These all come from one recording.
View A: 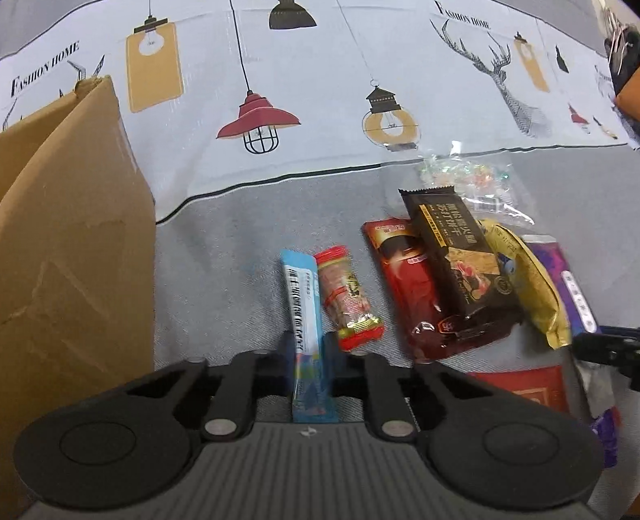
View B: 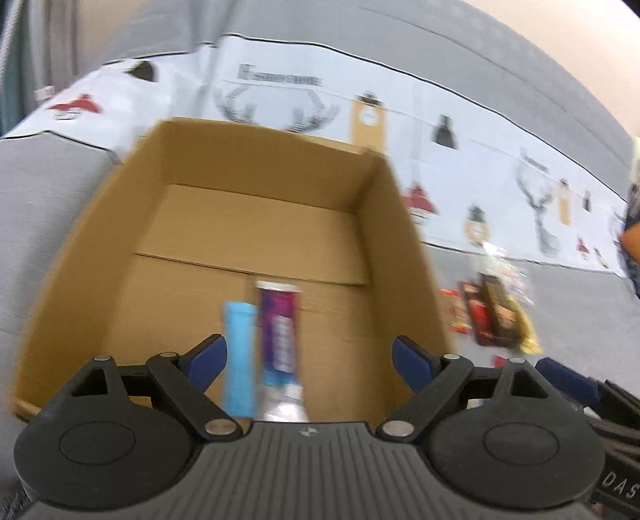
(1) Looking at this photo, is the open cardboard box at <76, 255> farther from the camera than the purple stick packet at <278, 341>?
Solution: No.
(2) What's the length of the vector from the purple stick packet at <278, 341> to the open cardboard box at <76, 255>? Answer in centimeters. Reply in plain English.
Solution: I'd say 19.6 cm.
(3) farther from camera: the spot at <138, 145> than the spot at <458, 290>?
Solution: No.
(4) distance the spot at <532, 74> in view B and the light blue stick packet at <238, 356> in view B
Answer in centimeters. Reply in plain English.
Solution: Around 86.5 cm.
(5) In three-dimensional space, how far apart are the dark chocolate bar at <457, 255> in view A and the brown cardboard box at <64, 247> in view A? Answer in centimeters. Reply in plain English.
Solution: I get 21.0 cm.
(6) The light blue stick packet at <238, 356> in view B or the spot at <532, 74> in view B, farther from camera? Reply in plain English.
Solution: the spot at <532, 74> in view B
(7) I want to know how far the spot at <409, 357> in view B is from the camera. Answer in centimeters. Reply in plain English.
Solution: The camera is 12.2 cm from the spot at <409, 357> in view B.
